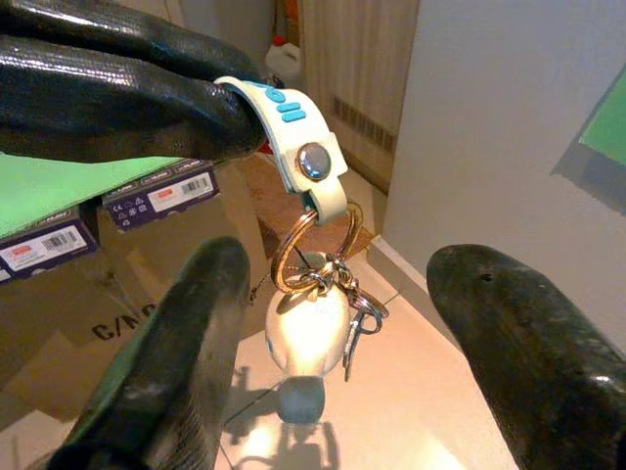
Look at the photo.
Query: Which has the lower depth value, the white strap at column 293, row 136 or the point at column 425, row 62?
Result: The white strap at column 293, row 136
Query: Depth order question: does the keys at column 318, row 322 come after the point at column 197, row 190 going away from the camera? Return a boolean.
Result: False
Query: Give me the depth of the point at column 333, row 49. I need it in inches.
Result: 37.3 inches
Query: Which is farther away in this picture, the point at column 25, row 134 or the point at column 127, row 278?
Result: The point at column 127, row 278
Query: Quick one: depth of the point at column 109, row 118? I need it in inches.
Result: 3.1 inches
